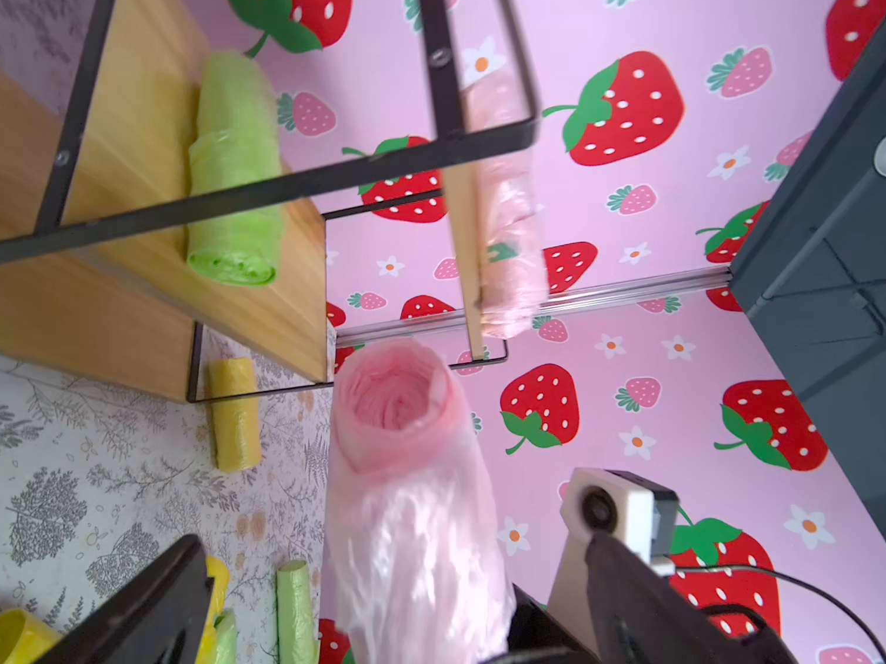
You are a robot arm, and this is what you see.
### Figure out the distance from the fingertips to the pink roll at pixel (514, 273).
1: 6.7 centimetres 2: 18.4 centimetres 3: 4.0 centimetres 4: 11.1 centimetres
2

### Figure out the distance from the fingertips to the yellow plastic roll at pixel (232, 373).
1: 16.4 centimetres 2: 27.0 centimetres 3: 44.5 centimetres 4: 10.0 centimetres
3

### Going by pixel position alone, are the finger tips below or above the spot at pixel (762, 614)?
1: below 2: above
2

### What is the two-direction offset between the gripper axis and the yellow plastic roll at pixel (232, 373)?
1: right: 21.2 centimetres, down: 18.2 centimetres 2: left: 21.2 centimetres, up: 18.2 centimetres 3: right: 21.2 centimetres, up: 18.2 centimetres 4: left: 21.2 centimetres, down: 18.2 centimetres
4

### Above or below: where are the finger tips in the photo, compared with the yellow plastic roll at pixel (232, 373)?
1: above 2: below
2

